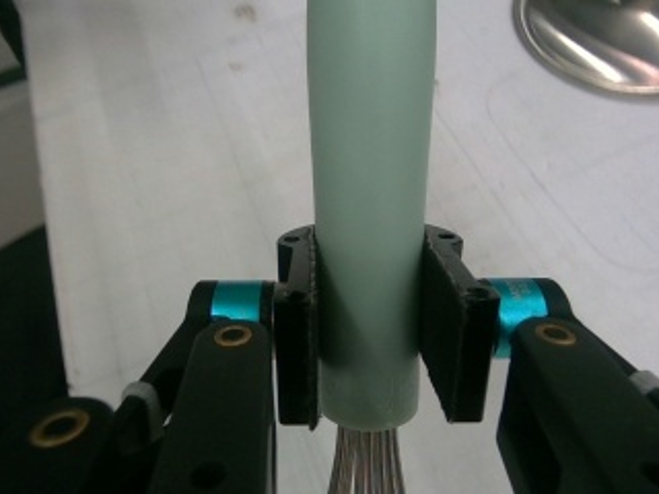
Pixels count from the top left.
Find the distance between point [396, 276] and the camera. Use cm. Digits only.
8.8

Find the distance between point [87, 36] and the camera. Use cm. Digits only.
34.6

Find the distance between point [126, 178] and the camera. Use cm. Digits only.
28.0

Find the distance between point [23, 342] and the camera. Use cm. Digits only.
34.4

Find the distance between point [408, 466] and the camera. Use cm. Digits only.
19.6

